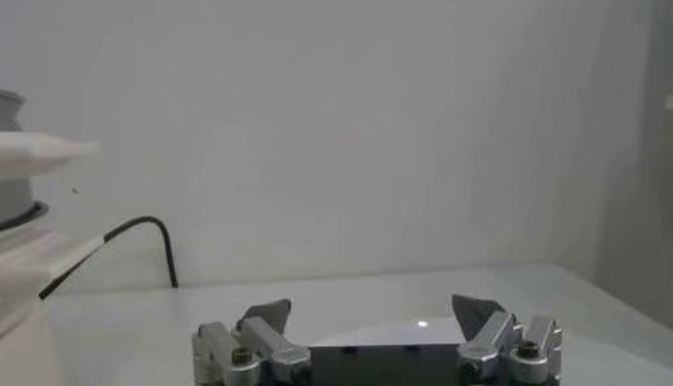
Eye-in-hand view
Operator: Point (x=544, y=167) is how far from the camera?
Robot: From the viewpoint of this photo, point (x=544, y=167) is 61.8 cm away.
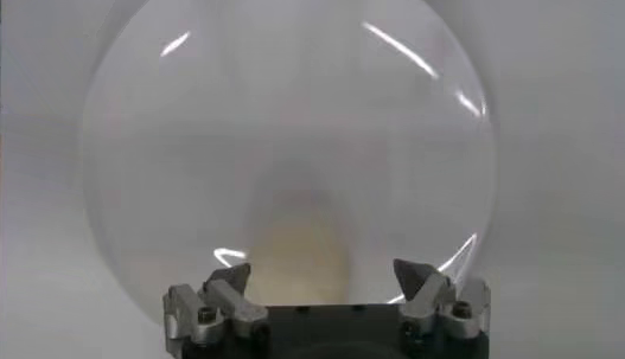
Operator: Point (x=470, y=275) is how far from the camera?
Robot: From the viewpoint of this photo, point (x=470, y=275) is 32.6 cm away.
